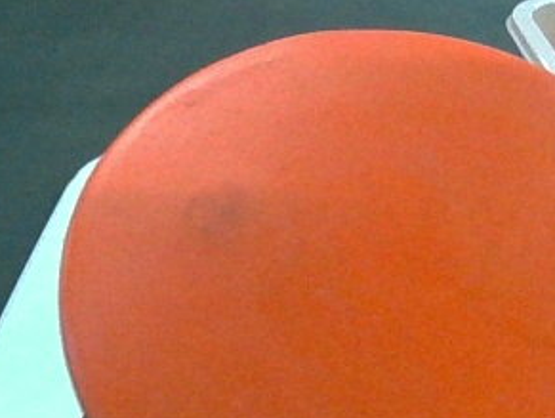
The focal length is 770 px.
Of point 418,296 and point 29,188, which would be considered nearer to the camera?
point 418,296

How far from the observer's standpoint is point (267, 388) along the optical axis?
0.06 meters

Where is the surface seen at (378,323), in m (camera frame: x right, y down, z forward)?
(0.008, 0.009, 0.063)

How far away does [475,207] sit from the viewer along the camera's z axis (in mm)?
66

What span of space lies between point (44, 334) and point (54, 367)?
1.09 inches

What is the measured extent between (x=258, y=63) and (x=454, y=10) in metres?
1.02

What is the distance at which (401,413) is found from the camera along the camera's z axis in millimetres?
62

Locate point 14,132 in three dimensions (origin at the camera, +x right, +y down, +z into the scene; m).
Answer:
(-0.230, -0.067, 0.671)

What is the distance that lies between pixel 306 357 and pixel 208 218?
14 mm

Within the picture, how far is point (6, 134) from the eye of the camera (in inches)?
26.40

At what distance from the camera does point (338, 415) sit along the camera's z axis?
0.06 m

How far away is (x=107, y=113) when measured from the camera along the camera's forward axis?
71.2 centimetres

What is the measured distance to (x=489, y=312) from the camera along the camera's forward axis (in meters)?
0.06

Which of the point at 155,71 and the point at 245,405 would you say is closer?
the point at 245,405

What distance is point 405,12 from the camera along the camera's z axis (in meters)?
1.01
